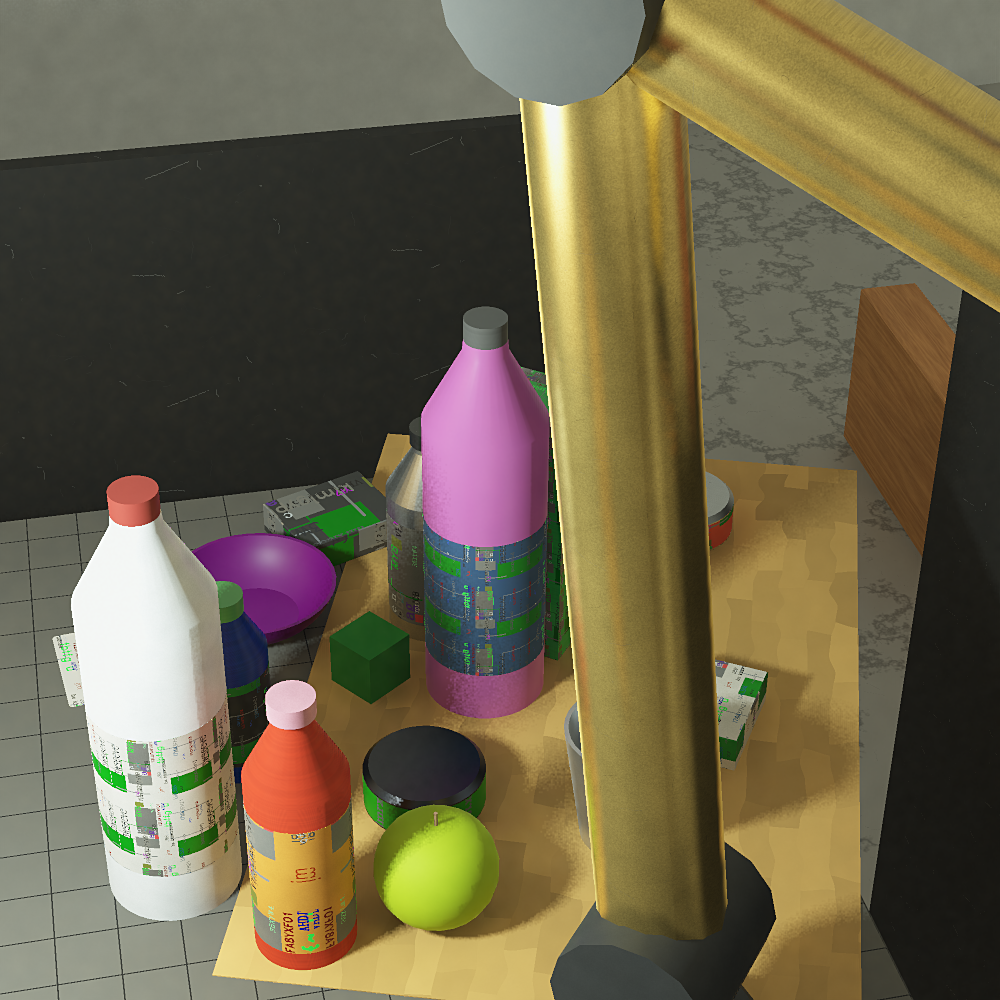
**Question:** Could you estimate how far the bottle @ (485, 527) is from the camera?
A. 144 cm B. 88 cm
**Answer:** A

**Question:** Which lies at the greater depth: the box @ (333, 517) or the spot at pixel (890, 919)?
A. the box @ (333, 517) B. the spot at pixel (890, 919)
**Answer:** B

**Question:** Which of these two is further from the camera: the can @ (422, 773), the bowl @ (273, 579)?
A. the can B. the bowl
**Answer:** B

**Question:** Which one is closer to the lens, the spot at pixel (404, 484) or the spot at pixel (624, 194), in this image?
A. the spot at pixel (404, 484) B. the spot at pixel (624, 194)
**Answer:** B

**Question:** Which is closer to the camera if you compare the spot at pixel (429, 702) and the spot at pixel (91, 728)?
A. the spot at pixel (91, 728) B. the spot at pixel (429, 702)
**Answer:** A

